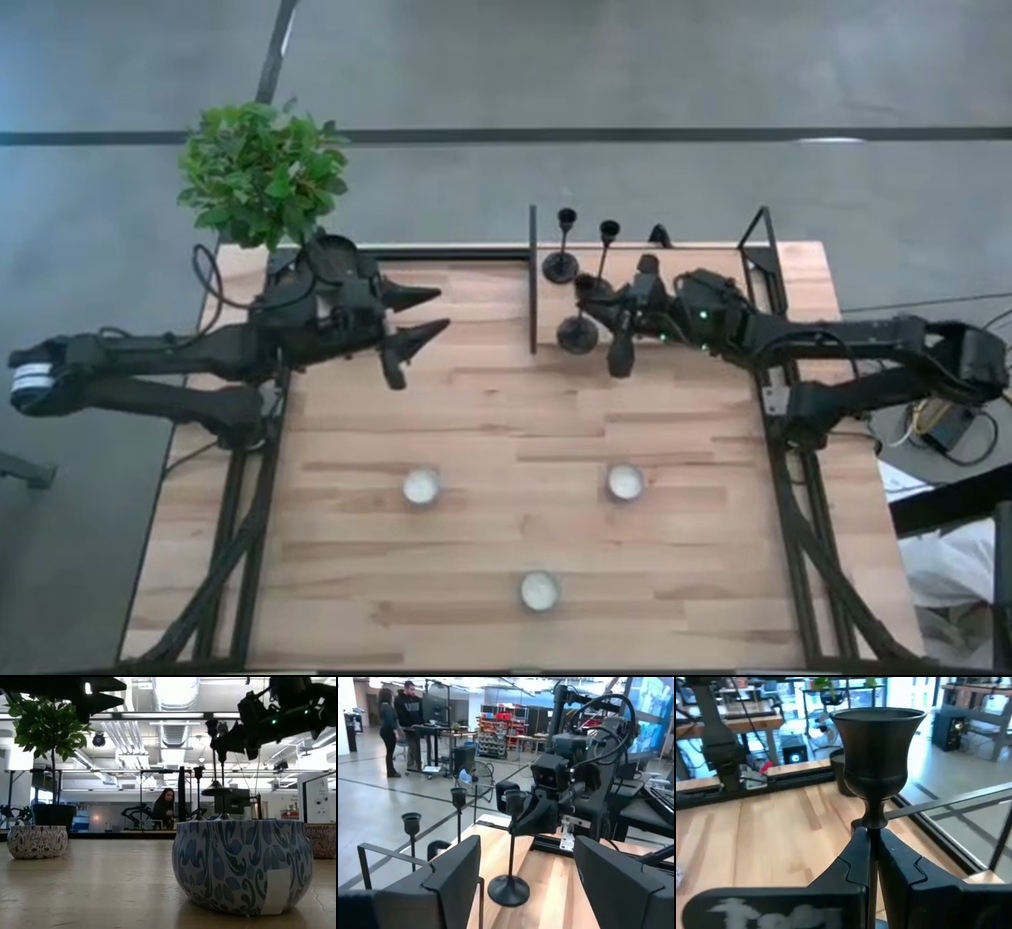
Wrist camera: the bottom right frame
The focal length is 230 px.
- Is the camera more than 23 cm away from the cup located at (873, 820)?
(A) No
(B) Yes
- A
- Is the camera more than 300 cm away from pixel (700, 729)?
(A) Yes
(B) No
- B
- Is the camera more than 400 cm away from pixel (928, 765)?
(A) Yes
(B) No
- B
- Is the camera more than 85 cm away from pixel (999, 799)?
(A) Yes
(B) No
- A
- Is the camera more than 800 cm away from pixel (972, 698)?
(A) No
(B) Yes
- A
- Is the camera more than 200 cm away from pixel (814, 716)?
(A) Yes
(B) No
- A
